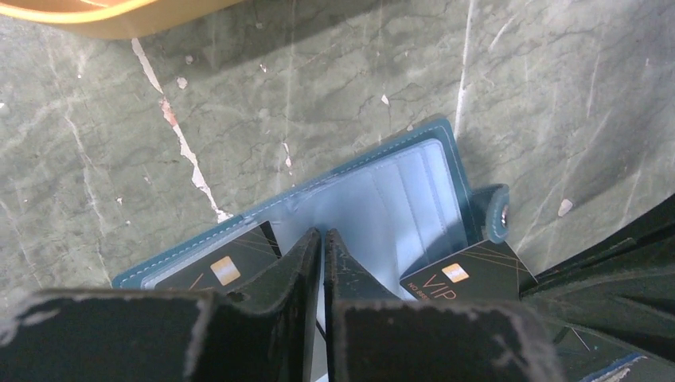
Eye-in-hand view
> What's the distance to the spot at pixel (438, 289) from the camera position, in centimetres?
16.1
> How far is the spot at pixel (442, 254) from me, looking through this camera, in centimetres?
16.7
> Camera distance of the teal card holder @ (374, 199), in centimetres?
15.4
> What's the distance to the spot at pixel (148, 36) from the camera position, in centimetres?
12.1
> In this picture, how far from the camera is the spot at pixel (231, 275), in centimetres?
14.7
